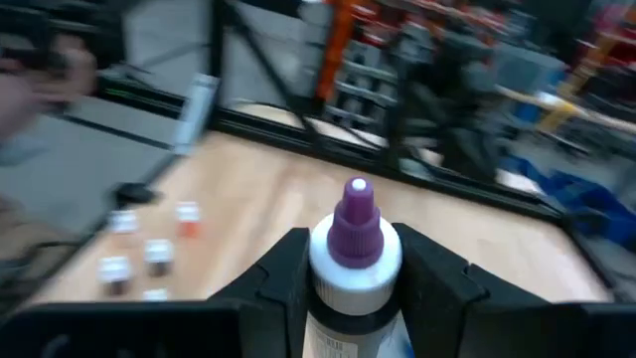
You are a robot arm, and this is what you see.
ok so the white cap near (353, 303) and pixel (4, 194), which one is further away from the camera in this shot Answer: Pixel (4, 194)
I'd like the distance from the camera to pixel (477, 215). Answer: Approximately 60 cm
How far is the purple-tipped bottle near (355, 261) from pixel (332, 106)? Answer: Approximately 237 cm
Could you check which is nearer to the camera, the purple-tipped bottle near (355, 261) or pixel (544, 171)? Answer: The purple-tipped bottle near (355, 261)
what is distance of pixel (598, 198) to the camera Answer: Approximately 228 cm
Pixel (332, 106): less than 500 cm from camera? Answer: Yes
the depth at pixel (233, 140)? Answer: Approximately 62 cm
